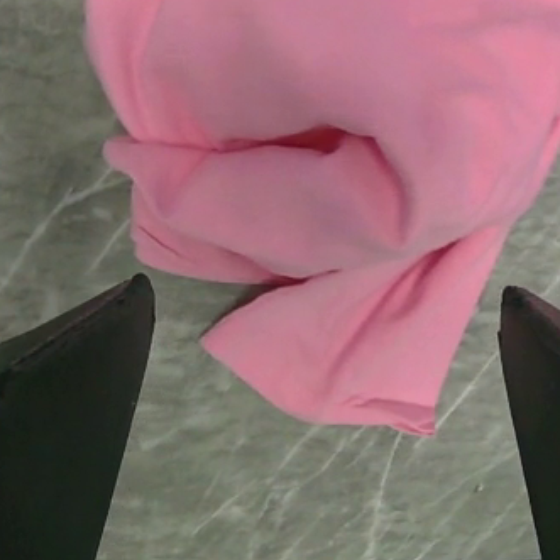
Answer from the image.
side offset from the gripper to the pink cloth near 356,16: 0.6cm right.
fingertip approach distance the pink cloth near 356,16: 14.3cm.
